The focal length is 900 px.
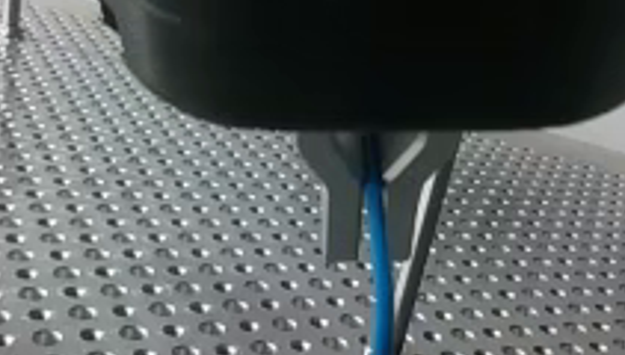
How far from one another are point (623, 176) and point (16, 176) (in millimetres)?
409

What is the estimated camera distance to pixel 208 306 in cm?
33.3

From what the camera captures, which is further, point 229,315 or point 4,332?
point 229,315

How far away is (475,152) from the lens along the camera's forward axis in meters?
0.604

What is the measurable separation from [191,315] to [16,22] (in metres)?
0.368

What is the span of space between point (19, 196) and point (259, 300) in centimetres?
12.0

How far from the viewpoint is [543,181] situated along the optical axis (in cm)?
57.2

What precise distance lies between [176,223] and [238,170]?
81 mm

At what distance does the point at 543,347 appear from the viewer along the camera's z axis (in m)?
0.362

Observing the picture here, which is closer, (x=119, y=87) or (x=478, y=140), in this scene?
(x=119, y=87)

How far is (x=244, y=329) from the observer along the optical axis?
12.95 inches

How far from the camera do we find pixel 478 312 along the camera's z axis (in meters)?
0.378

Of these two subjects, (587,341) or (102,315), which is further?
(587,341)

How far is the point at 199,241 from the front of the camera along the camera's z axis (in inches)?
15.01

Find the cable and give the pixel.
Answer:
(383, 329)

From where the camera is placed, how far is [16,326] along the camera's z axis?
294 millimetres

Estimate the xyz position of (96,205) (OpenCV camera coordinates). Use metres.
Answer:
(-0.095, 0.012, 0.393)

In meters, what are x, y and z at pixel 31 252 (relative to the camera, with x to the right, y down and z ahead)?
(-0.108, 0.029, 0.342)
